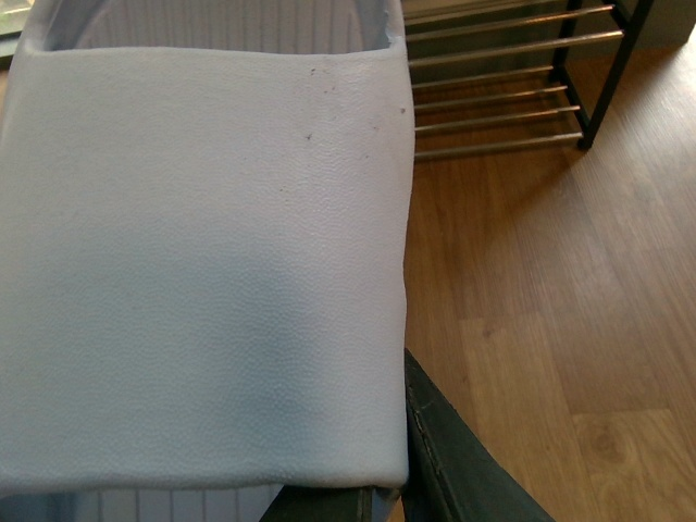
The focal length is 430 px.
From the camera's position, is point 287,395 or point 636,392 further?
point 636,392

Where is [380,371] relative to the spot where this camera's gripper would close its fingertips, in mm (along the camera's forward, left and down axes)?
(-31, 3, -6)

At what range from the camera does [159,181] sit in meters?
0.069

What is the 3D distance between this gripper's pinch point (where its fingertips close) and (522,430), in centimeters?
43.8

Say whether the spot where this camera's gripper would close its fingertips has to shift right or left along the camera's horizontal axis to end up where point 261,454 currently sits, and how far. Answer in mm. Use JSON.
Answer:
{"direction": "left", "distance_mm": 20}

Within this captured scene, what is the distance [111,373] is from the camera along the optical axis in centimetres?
6.2

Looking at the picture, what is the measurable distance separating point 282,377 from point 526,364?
0.499m

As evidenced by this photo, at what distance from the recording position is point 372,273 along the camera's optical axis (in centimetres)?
7.1

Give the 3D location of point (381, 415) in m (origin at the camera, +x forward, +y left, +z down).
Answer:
(0.069, -0.005, 0.024)

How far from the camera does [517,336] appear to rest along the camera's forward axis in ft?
1.706

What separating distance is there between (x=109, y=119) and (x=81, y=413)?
1.88 inches

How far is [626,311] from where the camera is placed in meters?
0.515

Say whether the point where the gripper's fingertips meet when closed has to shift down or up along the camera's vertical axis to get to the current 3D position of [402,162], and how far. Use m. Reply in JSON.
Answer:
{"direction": "up", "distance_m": 0.042}

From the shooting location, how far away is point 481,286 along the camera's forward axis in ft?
1.834

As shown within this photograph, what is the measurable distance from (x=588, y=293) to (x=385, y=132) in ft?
1.785

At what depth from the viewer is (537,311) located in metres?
0.532

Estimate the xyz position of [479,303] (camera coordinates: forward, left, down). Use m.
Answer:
(0.548, -0.165, 0.048)

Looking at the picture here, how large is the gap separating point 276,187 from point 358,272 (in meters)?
0.019

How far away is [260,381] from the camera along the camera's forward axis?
63mm

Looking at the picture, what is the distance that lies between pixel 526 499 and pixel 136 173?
7.6 cm

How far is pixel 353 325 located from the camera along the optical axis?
6.7 cm

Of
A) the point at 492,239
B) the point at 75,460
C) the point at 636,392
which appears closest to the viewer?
the point at 75,460

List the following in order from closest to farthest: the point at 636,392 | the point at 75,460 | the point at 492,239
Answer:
the point at 75,460 < the point at 636,392 < the point at 492,239

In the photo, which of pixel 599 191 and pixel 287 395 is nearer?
pixel 287 395

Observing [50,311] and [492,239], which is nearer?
[50,311]

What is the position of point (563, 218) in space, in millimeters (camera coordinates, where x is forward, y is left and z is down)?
(593, -296, -66)

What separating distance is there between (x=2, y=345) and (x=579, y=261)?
0.606 m
